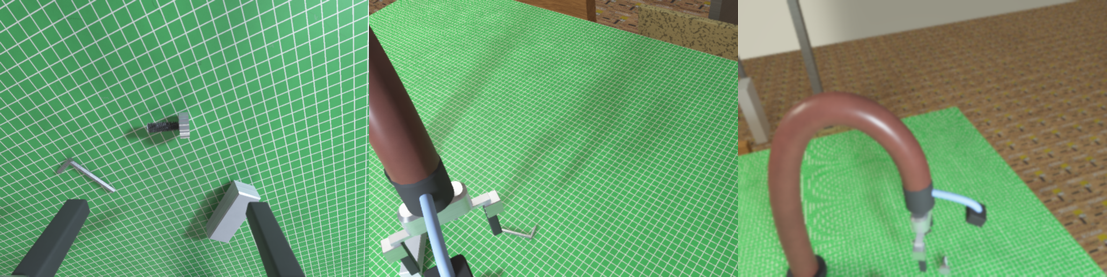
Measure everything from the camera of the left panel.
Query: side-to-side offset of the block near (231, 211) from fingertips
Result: 6.4 centimeters right
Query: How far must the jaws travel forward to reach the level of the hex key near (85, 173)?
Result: approx. 6.6 centimeters
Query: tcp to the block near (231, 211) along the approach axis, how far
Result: approx. 5.3 centimeters
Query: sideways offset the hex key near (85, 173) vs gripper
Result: 9.5 centimeters left
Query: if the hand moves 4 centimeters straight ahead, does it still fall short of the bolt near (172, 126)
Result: yep
